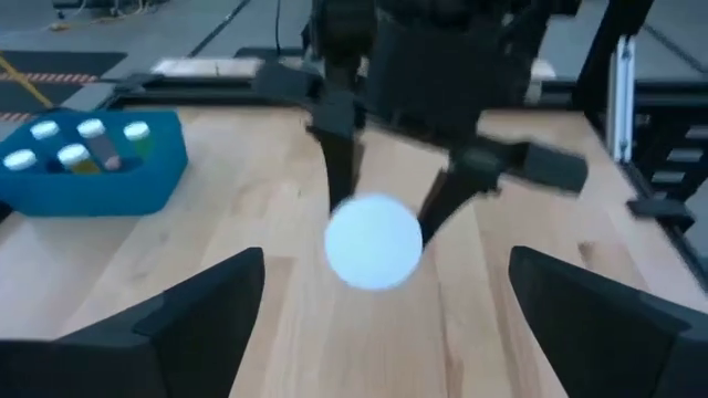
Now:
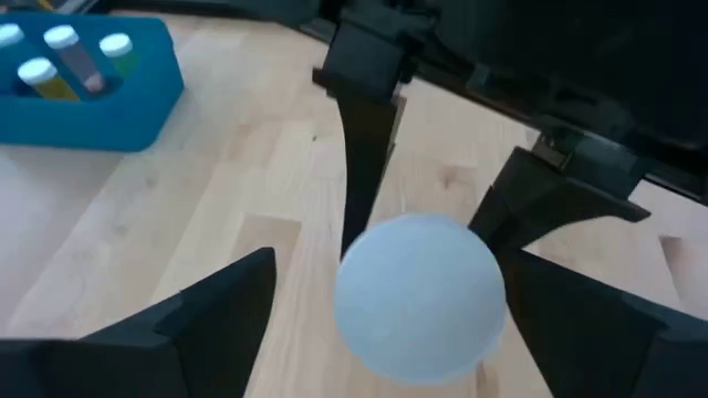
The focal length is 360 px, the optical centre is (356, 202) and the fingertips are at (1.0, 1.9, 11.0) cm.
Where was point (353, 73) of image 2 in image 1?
[329, 125]
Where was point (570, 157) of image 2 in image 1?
[459, 162]
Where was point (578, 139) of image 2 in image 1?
[464, 151]
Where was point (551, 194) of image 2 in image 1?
[448, 186]
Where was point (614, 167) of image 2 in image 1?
[485, 162]
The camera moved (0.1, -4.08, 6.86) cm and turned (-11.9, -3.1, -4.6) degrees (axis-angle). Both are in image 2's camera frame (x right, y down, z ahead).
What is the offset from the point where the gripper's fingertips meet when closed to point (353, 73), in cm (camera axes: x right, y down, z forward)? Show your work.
In image 1: (329, 125)
Lens distortion: small
Corrected for the turn = (329, 125) rotated by (11.9, 3.1, 4.6) degrees = (357, 41)
Disparity in y = 41 - 73 = -32 px
Pixels from centre = 41 - 202 = -161 px
Depth = (focal length × move down - pixels from centre × move ahead) / disparity = (360 × (-4.08) - (-161) × 6.86) / (-32) = (-1468.8 - (-1104.46)) / (-32) = -364.34 / (-32) = 11.4 cm
Right of the camera = (x - centre x) × depth / focal length = (353 - 356) × 11.4 / 360 = -0.1 cm
Down from the camera = (y - centre y) × depth / focal length = (73 - 202) × 11.4 / 360 = -4.1 cm
Offset = (right, down, depth) - fingertips = (-0.1, -4.1, 11.4) - (1.0, 1.9, 11.0) = (-1.1, -6.0, 0.4) cm
If I closed now, would that point be between the fingertips? no
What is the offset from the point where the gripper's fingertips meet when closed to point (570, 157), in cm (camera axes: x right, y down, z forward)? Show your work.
In image 1: (459, 162)
Lens distortion: small
Corrected for the turn = (459, 162) rotated by (11.9, 3.1, 4.6) degrees = (492, 92)
Disparity in x = 492 - 570 = -78 px
Pixels from centre = 492 - 356 = 136 px
Depth = (focal length × move right - pixels from centre × move ahead) / disparity = (360 × 0.1 - 136 × 6.86) / (-78) = (36 - 932.96) / (-78) = -896.96 / (-78) = 11.5 cm
Right of the camera = (x - centre x) × depth / focal length = (570 - 356) × 11.5 / 360 = 6.8 cm
Down from the camera = (y - centre y) × depth / focal length = (157 - 202) × 11.5 / 360 = -1.4 cm
Offset = (right, down, depth) - fingertips = (6.8, -1.4, 11.5) - (1.0, 1.9, 11.0) = (5.8, -3.3, 0.5) cm
If I closed now, would that point be between the fingertips? no
